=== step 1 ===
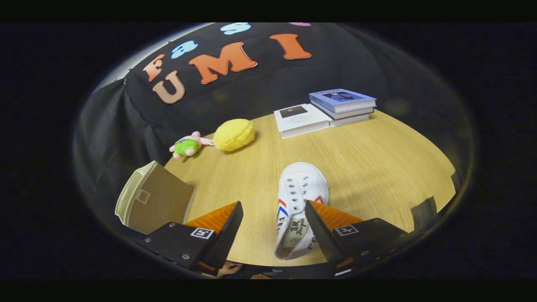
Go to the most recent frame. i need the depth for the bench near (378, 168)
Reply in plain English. Along the camera's viewing axis, the bench near (378, 168) is 0.204 m out.
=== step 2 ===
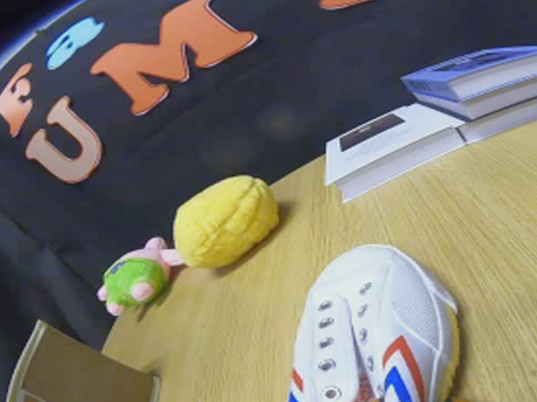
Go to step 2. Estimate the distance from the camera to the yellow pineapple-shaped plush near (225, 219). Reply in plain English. The camera is separated from the yellow pineapple-shaped plush near (225, 219) by 0.406 m.
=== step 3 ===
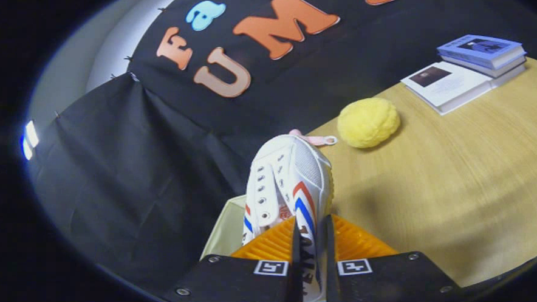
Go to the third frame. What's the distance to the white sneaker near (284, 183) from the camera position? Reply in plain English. The camera sees the white sneaker near (284, 183) at a depth of 0.145 m.
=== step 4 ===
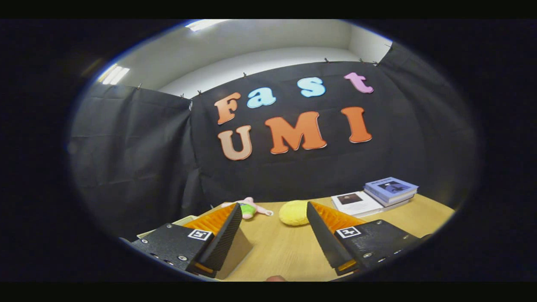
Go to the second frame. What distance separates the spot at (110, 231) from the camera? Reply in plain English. Judging by eye, the spot at (110, 231) is 0.977 m from the camera.
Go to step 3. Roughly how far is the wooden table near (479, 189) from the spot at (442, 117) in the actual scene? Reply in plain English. The wooden table near (479, 189) and the spot at (442, 117) sit about 0.212 m from each other.
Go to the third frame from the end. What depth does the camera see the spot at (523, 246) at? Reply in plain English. The camera is separated from the spot at (523, 246) by 0.161 m.
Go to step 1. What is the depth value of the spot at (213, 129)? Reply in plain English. Relative to the camera, the spot at (213, 129) sits at a depth of 0.810 m.
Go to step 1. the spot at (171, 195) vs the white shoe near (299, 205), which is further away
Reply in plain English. Out of the spot at (171, 195) and the white shoe near (299, 205), the one further from the camera is the spot at (171, 195).
